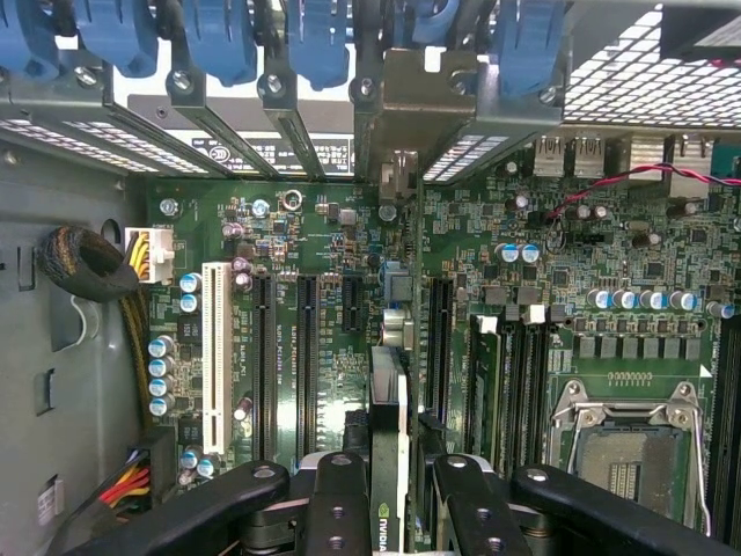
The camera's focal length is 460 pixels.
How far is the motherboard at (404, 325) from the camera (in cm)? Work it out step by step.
True size ≈ 27.2 cm
Endpoints: (151, 305), (718, 350)
Size in the image = √((718 - 151)² + (350 - 305)²) = 569 px
Distance = focal length · true size / size in the image = 460 · 27.2 / 569 = 22.0 cm
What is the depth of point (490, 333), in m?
0.203
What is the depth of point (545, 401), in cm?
21.9
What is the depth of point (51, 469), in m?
0.157
